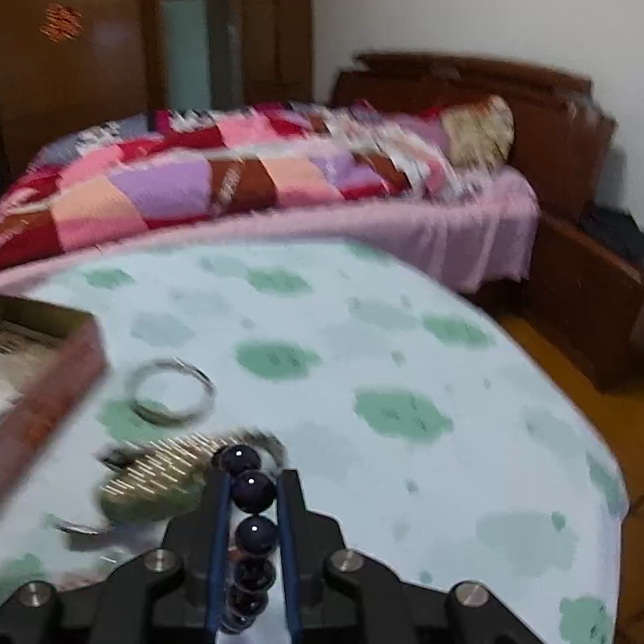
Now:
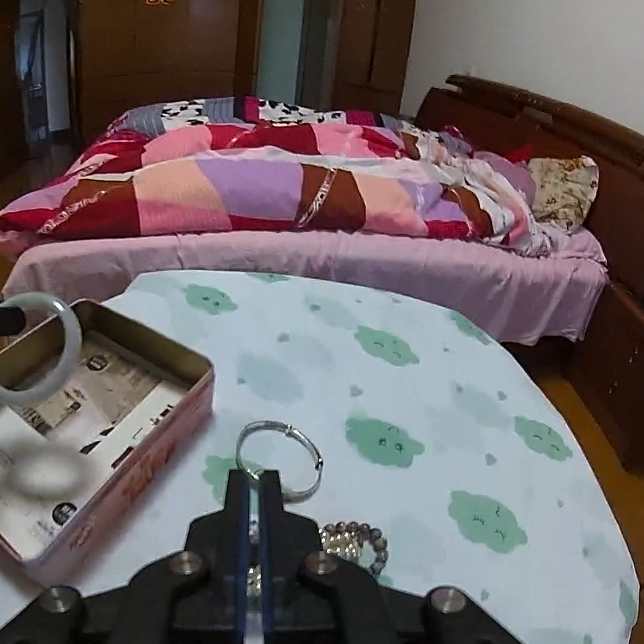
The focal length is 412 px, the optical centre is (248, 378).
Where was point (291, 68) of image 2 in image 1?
[201, 80]
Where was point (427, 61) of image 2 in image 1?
[332, 48]
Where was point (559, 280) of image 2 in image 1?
[489, 222]
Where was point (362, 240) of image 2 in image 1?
[277, 218]
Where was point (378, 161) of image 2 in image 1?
[287, 144]
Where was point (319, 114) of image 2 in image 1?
[228, 113]
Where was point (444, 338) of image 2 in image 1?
[342, 267]
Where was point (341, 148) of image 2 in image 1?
[248, 139]
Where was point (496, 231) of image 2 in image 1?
[414, 186]
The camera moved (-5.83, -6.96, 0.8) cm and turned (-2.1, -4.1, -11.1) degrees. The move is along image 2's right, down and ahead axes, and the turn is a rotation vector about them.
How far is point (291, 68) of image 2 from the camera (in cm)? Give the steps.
Match in image 1: (201, 80)
Lens distortion: too large to triangulate
Depth by eye ≈ 308.9 cm
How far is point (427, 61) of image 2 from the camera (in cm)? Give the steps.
Match in image 1: (332, 48)
Lens distortion: too large to triangulate
Depth by eye ≈ 227.7 cm
